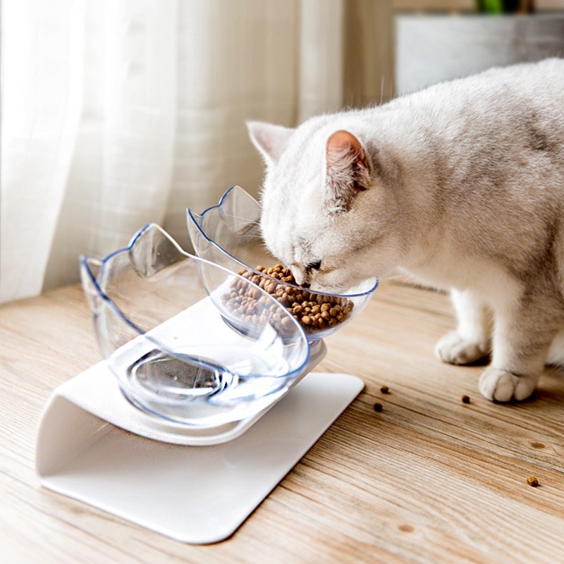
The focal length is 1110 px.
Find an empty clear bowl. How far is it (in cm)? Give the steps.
Location: (190, 333)
Endpoints: (80, 266), (285, 390)
Apparent span = sqrt((285 - 80)^2 + (390 - 266)^2) = 240 px
Physical span ≈ 13.8 cm
Depth = focal length * physical span / apparent span = 1110 * 13.8 / 240 = 63.8 cm
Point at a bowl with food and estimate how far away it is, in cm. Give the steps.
Location: (264, 271)
Endpoints: (187, 210), (347, 323)
Apparent span = sqrt((347 - 187)^2 + (323 - 210)^2) = 196 px
Physical span ≈ 12.2 cm
Depth = focal length * physical span / apparent span = 1110 * 12.2 / 196 = 69.1 cm
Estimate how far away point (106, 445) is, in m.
0.650
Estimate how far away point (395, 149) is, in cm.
67.9
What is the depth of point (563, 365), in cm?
78.1
